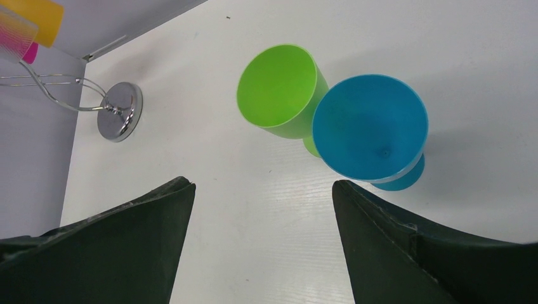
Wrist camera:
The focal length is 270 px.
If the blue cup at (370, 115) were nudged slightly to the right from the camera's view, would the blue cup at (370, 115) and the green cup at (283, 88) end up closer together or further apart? Further apart.
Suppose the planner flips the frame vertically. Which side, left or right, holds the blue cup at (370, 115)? Right.
